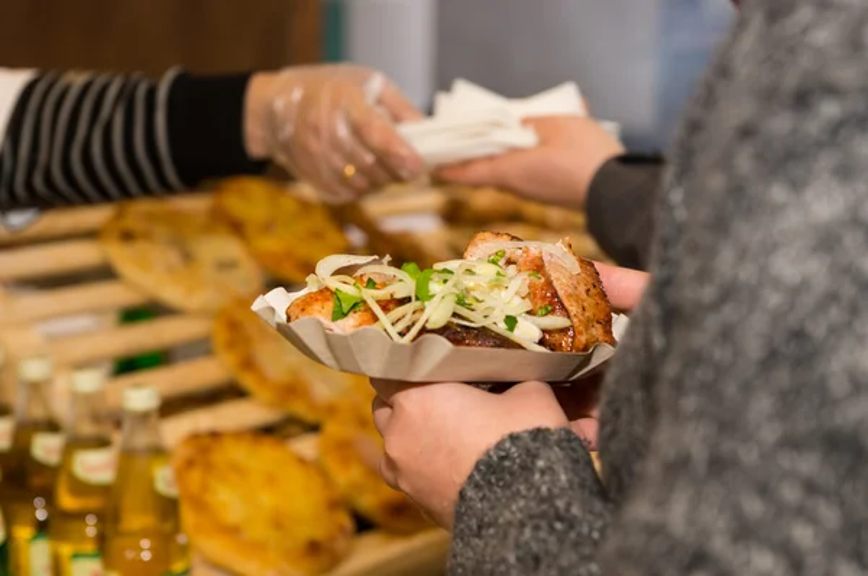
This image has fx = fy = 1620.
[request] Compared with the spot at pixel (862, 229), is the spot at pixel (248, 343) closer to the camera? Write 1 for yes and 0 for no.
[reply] 0
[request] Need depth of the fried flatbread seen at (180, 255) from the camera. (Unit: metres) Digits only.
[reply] 1.41
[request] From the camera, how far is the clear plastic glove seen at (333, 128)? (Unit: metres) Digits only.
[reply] 1.35
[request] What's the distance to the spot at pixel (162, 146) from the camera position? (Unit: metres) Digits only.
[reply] 1.41
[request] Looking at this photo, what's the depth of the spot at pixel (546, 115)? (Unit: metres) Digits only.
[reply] 1.34
